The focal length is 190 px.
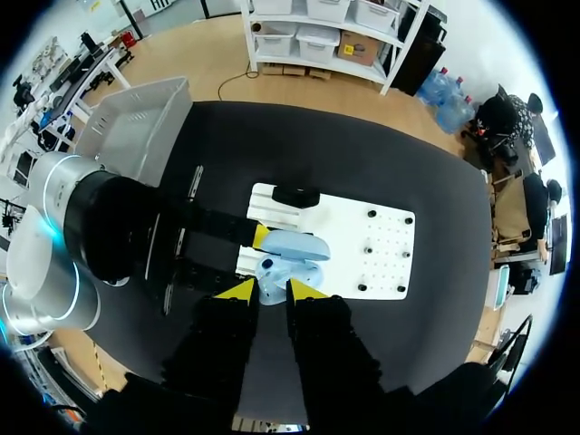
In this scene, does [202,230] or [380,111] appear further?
[380,111]

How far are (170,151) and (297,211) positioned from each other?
0.279 meters

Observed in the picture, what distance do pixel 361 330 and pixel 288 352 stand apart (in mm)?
127

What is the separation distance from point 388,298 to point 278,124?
1.220ft

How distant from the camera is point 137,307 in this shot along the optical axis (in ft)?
0.863

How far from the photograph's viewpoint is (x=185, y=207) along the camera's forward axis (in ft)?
0.450

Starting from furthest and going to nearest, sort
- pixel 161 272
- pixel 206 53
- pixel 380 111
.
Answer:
pixel 206 53
pixel 380 111
pixel 161 272

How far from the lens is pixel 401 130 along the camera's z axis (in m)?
1.184

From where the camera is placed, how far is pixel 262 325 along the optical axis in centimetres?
26.5

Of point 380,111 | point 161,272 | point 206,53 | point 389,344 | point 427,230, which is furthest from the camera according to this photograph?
point 206,53

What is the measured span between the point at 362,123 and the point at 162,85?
17.61 inches

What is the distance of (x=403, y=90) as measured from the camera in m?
1.251

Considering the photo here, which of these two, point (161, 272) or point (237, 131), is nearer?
point (161, 272)

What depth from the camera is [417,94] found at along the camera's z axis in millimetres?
1238

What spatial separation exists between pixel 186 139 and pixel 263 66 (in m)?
1.465

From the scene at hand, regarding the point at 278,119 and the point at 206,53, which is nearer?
the point at 278,119

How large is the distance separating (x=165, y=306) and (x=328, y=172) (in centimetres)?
30.2

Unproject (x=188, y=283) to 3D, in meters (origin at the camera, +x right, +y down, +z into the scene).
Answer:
(-0.071, 0.056, 0.130)

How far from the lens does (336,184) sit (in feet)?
1.028

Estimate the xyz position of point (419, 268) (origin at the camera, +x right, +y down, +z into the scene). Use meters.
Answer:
(0.261, 0.107, 0.275)

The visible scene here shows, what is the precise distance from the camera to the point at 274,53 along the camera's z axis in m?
1.151

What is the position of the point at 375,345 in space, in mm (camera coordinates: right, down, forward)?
(173, 241, 248)

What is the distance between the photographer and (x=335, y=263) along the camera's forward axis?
27.7 centimetres
